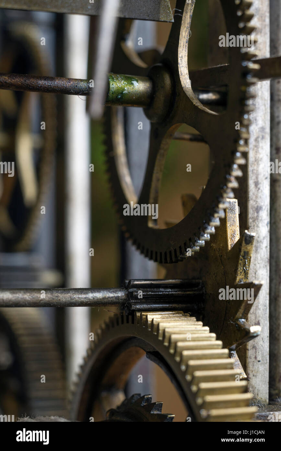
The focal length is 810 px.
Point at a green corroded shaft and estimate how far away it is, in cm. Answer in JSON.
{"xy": [129, 91], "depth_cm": 79.9}
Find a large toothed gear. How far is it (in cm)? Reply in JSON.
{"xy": [172, 356], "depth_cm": 69.4}
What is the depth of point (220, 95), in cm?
84.3
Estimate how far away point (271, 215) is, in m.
0.852
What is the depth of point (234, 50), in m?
0.695
